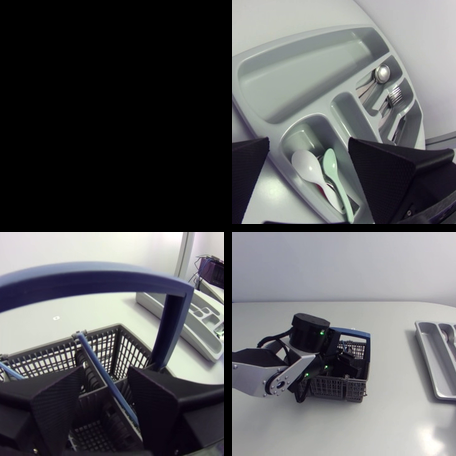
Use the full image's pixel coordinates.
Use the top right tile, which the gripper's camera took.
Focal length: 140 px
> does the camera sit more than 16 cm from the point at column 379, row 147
no
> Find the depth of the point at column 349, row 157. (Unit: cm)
15.9
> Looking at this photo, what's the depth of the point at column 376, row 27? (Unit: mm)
533
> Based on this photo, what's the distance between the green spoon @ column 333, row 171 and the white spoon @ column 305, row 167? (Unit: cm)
4.2
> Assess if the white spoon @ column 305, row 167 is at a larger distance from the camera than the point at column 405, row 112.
no
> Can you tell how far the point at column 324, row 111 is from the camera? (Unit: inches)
5.8
